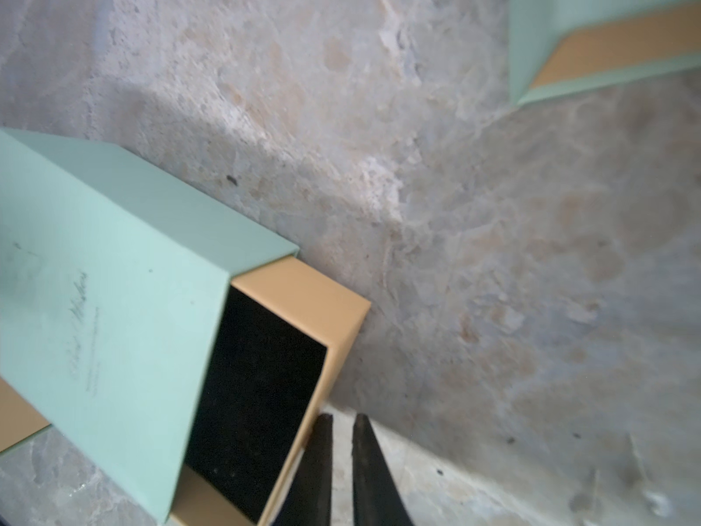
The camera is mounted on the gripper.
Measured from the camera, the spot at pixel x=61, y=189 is 0.085 m away.
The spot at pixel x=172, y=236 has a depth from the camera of 0.076 m.
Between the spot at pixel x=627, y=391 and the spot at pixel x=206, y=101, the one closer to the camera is the spot at pixel x=627, y=391.
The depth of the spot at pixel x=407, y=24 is 0.080 m.
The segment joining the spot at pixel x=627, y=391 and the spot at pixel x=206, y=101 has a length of 0.152 m.
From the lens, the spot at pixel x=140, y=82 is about 0.112 m away.
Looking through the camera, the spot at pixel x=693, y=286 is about 0.070 m away.
